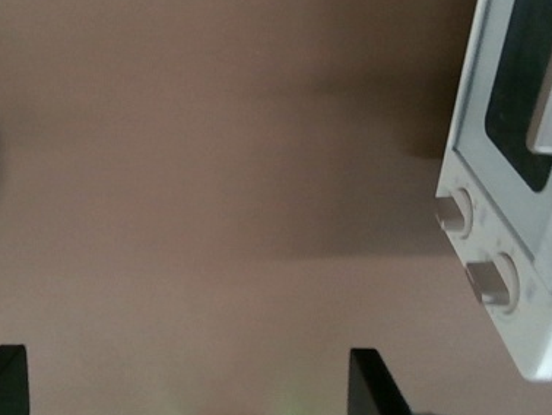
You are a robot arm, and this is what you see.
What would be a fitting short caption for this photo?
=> Gripper near a white kitchen appliance
The point at column 399, row 19 is how far from the knobs at column 489, row 284, in centimeters? Tell me briefly.
=> Straight line: 20.0 cm.
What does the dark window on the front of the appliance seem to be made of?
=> Dark glass or plastic
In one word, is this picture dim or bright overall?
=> Dim
